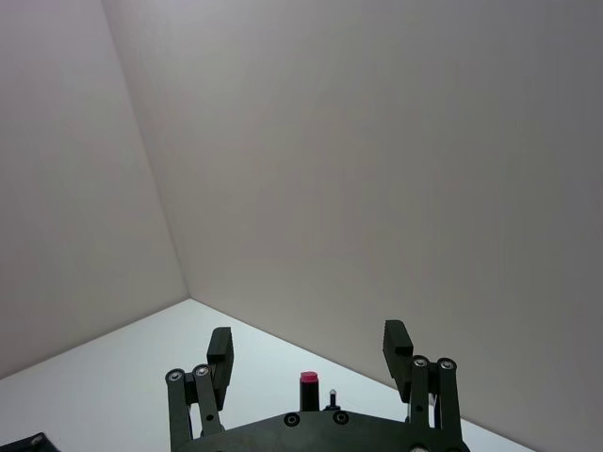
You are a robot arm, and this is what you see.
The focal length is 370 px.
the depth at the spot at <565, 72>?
Around 24.6 centimeters.
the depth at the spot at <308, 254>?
Around 52.8 centimeters.
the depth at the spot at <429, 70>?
Around 31.6 centimeters.
